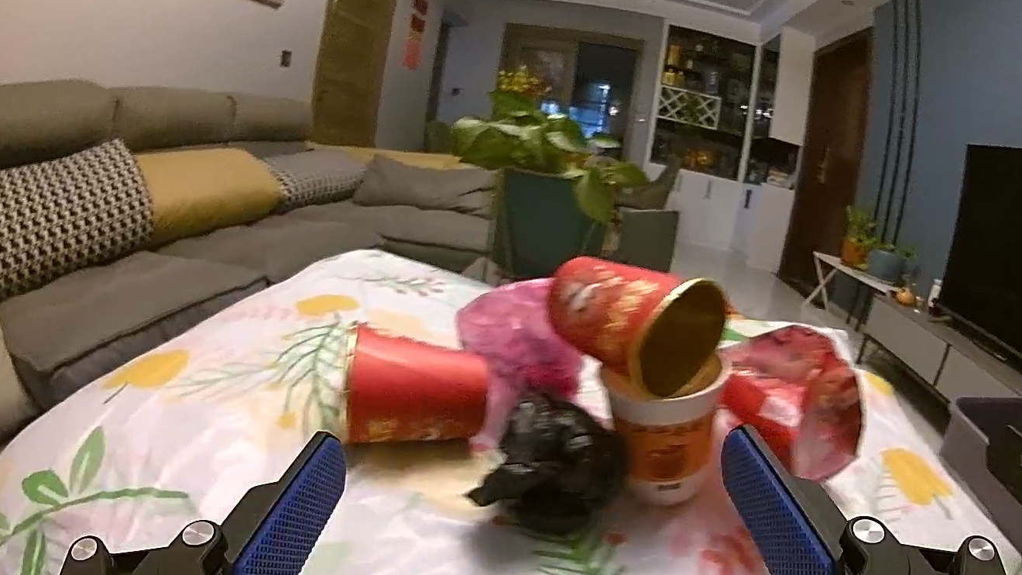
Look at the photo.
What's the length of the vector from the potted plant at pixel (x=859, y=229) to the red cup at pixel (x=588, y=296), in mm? 2989 millimetres
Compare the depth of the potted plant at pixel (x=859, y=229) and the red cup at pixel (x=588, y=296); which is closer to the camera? the red cup
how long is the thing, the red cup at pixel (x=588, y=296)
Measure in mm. 96 millimetres
